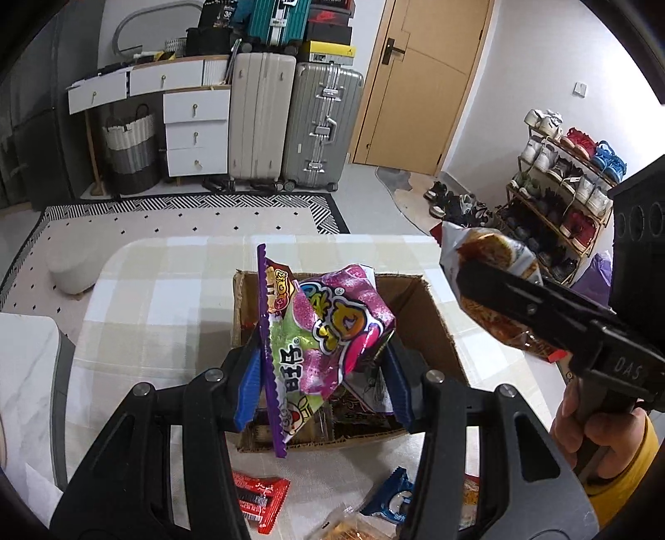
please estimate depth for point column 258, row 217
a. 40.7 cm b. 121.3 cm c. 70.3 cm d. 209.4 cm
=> b
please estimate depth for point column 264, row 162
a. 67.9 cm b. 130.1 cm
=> b
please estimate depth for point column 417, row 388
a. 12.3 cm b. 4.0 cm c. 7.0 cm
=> c
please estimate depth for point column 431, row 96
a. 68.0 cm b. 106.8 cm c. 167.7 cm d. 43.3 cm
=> c
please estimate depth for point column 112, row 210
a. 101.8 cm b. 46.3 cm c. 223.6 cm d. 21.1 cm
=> a
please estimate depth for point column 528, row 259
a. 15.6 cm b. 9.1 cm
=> b
